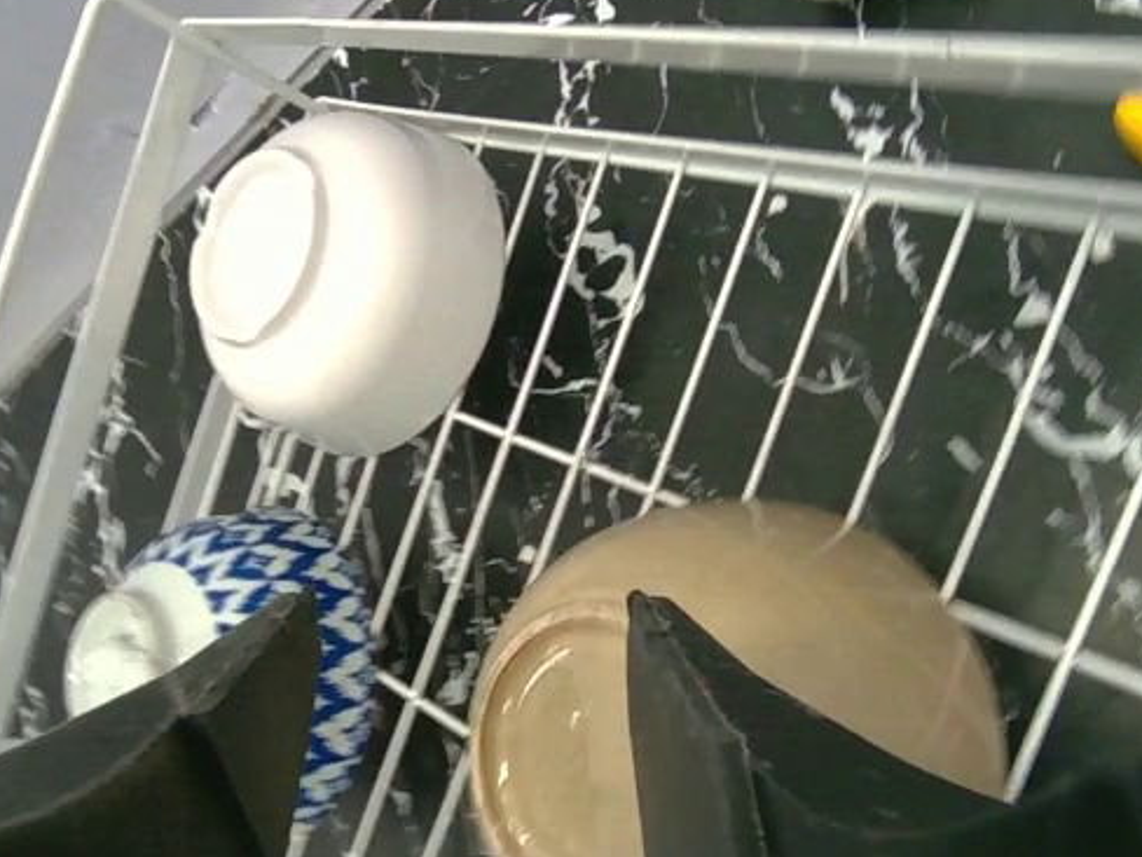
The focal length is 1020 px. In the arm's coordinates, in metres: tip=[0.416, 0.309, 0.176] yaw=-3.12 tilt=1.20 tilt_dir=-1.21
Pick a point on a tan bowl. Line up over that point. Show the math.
Tan bowl: pixel (801, 631)
Where the gripper would land: (873, 654)
Error right in the picture ≈ 0.025 m (as if seen from straight overhead; perspective puts the point's pixel left of the landing spot)
Error up in the picture ≈ 0.000 m
Picture right, in the arm's axes = (cos(yaw), sin(yaw)) = (cos(-3.12), sin(-3.12)) = (-1.000, -0.022)
Picture up, in the arm's axes = (-sin(yaw), cos(yaw)) = (0.022, -1.000)
Move = error right * picture right + error up * picture up = 0.025 * (-1.000, -0.022) + 0.000 * (0.022, -1.000) = (-0.025, -0.001) m
Target = tip + move = (0.416, 0.309) + (-0.025, -0.001) = (0.391, 0.308) m
Distance to move = sqrt((-0.025)^2 + (-0.001)^2) = 0.025 m
Lined up already (within 0.02 m)? 0.025 >= 0.02, so no
